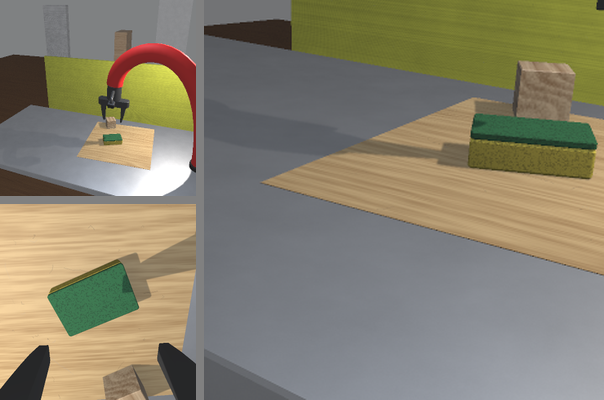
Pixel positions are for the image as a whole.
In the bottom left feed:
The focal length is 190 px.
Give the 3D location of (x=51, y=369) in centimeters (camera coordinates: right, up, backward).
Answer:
(-7.4, -10.6, -30.5)

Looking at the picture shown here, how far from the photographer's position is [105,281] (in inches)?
8.89

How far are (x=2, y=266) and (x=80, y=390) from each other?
23.0 cm

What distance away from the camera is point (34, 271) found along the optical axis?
244 mm

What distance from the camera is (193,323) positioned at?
29.4cm

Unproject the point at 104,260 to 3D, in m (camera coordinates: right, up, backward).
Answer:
(0.008, 0.053, -0.246)

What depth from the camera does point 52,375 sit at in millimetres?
310

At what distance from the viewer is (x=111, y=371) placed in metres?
0.316

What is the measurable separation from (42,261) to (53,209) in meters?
0.062

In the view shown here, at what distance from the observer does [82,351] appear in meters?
0.296

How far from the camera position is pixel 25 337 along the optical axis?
11.00 inches

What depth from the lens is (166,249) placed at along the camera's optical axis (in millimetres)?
248

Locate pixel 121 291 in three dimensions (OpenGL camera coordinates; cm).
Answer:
(2.8, 1.3, -23.2)

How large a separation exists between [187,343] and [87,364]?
0.521 feet

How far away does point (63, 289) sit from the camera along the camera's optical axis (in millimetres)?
225
